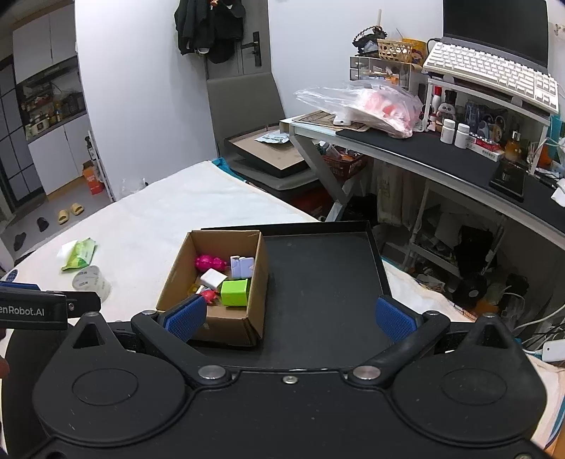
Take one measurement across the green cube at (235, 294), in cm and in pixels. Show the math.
Actual size ~ 5.0 cm
Opposite edges: (235, 279), (235, 307)
Size in the image = 307 - 279 = 28 px
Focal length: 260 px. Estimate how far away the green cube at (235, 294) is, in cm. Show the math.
Depth = focal length * actual size / size in the image = 260 * 5.0 / 28 = 46.4 cm
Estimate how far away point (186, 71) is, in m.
1.509
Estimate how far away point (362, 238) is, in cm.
60.6
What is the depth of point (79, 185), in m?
2.059
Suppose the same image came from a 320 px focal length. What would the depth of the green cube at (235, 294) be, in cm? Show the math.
Depth = focal length * actual size / size in the image = 320 * 5.0 / 28 = 57.1 cm
